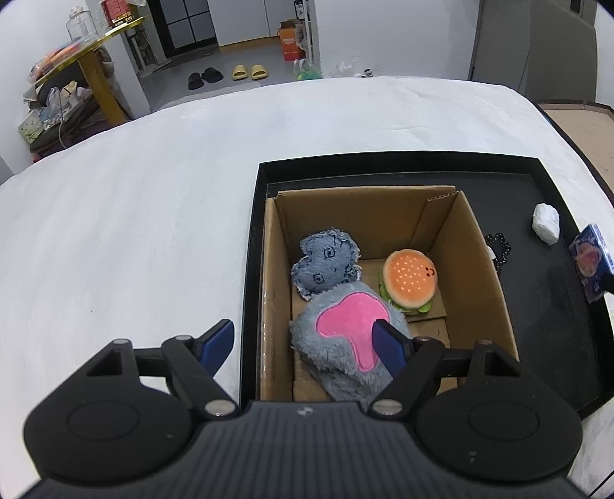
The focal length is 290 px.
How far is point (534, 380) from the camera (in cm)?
5.6
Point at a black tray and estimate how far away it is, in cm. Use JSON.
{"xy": [532, 278], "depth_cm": 24.7}
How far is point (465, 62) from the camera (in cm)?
116.2
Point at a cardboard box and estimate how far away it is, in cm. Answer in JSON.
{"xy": [429, 219], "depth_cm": 22.6}
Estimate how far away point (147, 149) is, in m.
0.47
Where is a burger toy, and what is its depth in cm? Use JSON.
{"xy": [408, 283], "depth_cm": 22.1}
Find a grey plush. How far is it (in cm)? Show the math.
Position in the image: (331, 257)
Edge pixels: (291, 274), (358, 248)
Size in pixels = sqrt((358 - 291)^2 + (274 - 248)^2) = 72 px
Real size ≈ 6.1 cm
Depth = focal length * real size / size in pixels = 290 * 6.1 / 72 = 24.6 cm
